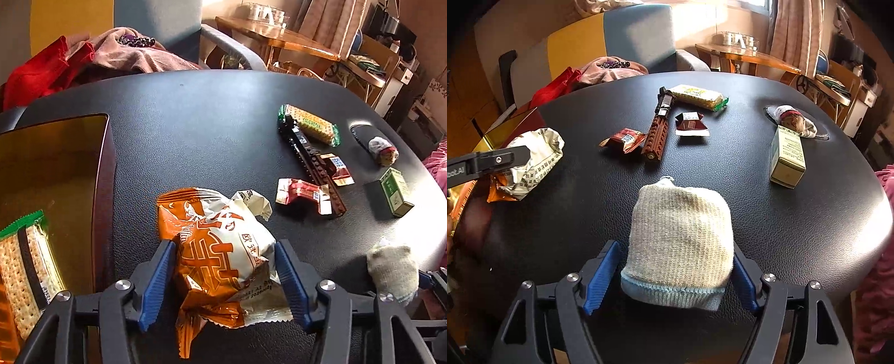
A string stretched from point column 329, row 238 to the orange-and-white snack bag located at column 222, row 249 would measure 15.0 cm.
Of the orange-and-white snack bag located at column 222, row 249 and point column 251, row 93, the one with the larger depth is point column 251, row 93.
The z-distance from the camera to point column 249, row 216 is 12.7 cm.
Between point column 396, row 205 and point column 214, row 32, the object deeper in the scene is point column 214, row 32.
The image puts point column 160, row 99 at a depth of 30.9 cm.
